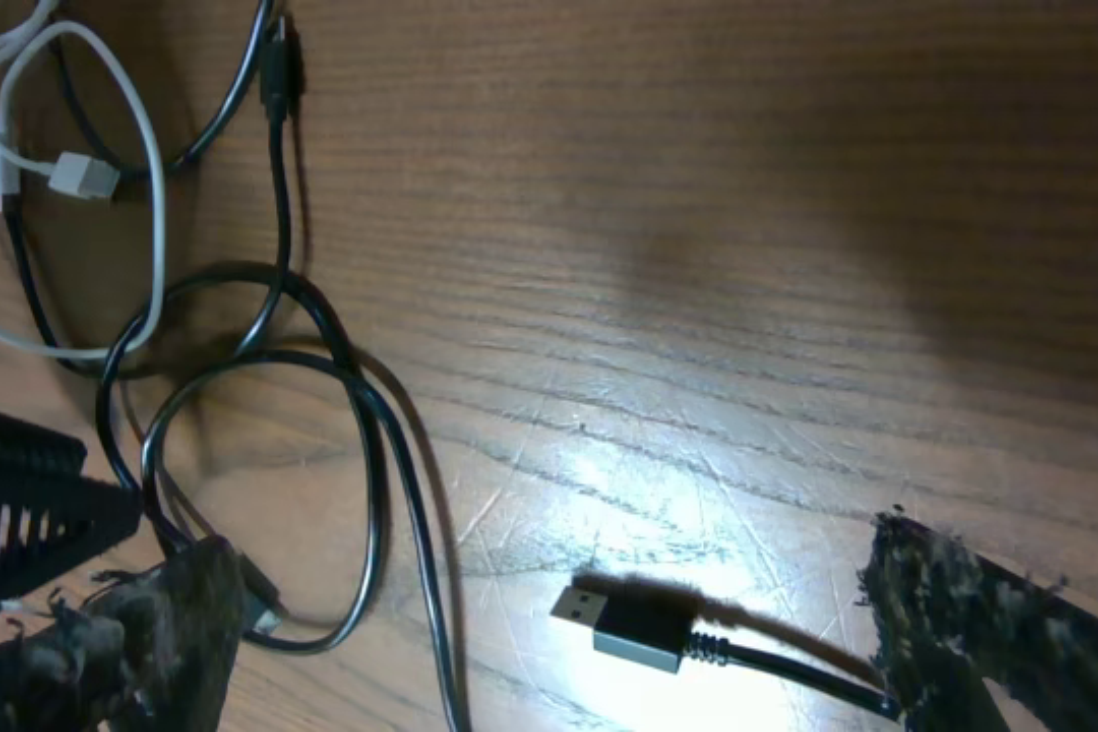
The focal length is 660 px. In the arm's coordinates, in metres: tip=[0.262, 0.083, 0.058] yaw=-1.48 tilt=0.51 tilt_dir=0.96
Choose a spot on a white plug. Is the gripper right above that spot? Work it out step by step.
White plug: pixel (84, 175)
Where the gripper would land: (652, 478)
Offset right in the image ≈ -0.188 m
Offset up in the image ≈ 0.082 m
Image right, in the arm's axes = (cos(yaw), sin(yaw)) = (cos(-1.48), sin(-1.48)) = (0.091, -0.996)
Image up, in the arm's axes = (-sin(yaw), cos(yaw)) = (0.996, 0.091)
Move = offset right × image right + offset up × image up = -0.188 × (0.091, -0.996) + 0.082 × (0.996, 0.091) = (0.065, 0.195) m
Target = tip + move = (0.262, 0.083) + (0.065, 0.195) = (0.327, 0.278) m
Distance to move = √(0.065² + 0.195²) = 0.206 m
Lined up (within 0.02 m)? 0.206 ≥ 0.02, so no
